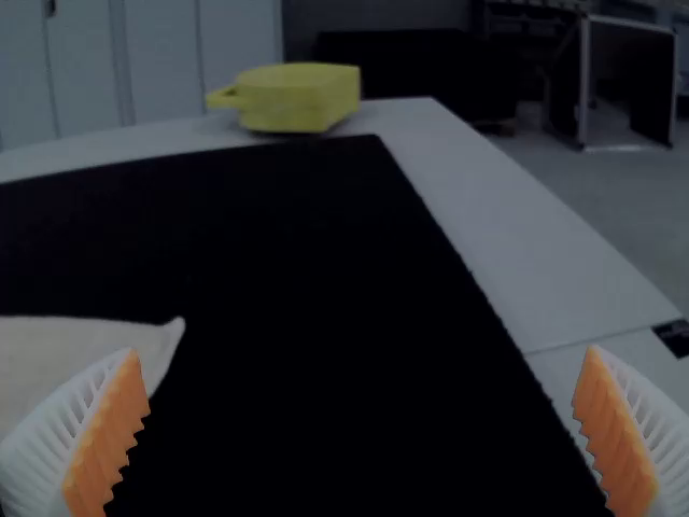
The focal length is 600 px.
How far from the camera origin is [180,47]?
10.175 ft

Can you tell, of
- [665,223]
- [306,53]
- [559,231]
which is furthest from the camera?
[306,53]

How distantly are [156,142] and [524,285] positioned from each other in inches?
26.64

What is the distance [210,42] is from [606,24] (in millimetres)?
2250

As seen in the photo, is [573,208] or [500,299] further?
[573,208]

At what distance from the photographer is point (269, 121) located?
893 millimetres

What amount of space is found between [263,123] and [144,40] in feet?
8.62

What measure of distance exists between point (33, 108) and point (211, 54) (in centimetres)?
119.5

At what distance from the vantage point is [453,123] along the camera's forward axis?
3.247ft

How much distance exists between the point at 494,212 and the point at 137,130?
68.8cm

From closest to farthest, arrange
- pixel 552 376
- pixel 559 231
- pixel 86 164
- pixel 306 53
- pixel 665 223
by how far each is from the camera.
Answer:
pixel 552 376 → pixel 559 231 → pixel 86 164 → pixel 665 223 → pixel 306 53

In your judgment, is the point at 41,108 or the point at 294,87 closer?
the point at 294,87

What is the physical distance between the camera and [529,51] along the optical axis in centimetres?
364.1

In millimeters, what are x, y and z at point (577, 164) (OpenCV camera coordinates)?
(1219, -571, 2977)

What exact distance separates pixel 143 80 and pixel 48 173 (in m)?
2.62

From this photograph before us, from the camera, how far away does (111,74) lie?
3.09m

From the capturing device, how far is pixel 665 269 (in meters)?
2.03

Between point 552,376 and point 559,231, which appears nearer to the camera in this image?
point 552,376

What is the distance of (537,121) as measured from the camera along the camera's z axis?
3.67m

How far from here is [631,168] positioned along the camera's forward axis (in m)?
2.96

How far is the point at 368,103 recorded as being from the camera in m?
1.11

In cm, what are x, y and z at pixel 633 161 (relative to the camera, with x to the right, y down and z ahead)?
(164.4, -63.6, 307.0)

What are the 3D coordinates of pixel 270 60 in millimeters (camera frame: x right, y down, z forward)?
(-475, -1215, 3254)
